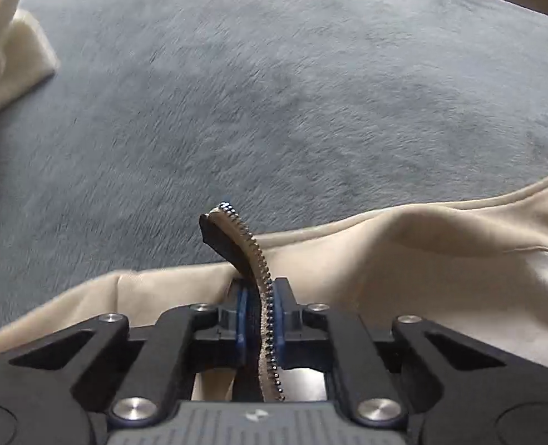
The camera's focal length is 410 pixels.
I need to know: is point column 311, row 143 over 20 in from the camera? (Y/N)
N

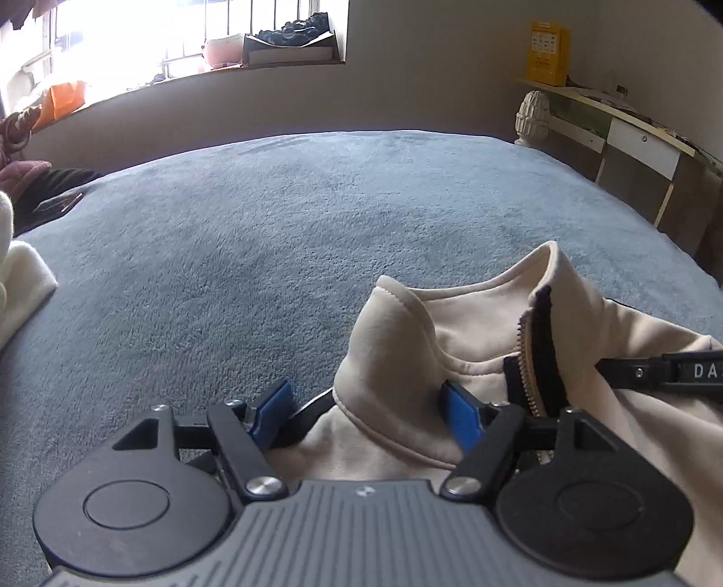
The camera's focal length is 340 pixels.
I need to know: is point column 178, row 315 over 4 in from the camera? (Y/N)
Y

